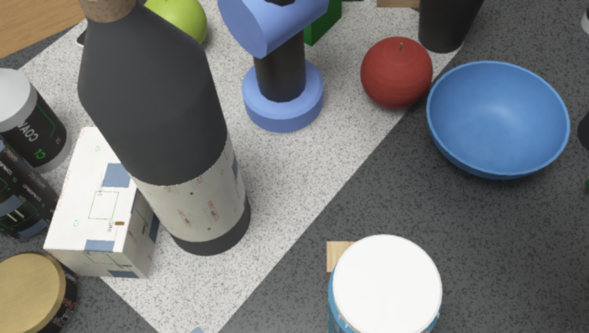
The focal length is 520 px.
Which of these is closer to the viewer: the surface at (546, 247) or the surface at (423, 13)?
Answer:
The surface at (546, 247).
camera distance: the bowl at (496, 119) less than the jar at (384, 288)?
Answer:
No.
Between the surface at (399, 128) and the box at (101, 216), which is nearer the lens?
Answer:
The box at (101, 216).
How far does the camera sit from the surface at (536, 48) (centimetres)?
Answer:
64.2 centimeters.
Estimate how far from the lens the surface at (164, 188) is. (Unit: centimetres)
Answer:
39.9 centimeters.
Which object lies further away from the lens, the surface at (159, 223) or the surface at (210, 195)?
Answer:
The surface at (159, 223).
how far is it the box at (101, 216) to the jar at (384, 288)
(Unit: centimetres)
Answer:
26.5 centimeters.
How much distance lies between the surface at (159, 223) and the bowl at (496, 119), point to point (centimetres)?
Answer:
38.8 centimeters.
